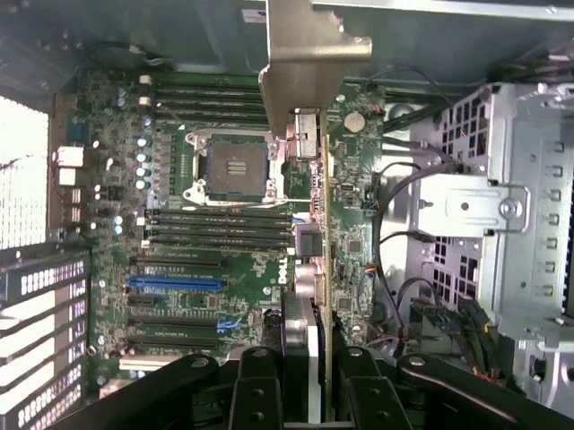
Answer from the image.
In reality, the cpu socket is 8.5 centimetres wide.
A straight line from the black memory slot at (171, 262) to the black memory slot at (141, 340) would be 8.4 centimetres long.
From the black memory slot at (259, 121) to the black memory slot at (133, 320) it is 23.3 centimetres.
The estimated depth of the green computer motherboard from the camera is 35.2 centimetres.
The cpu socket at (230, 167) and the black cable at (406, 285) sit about 20.5 centimetres from each other.
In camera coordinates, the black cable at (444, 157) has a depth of 34.5 centimetres.
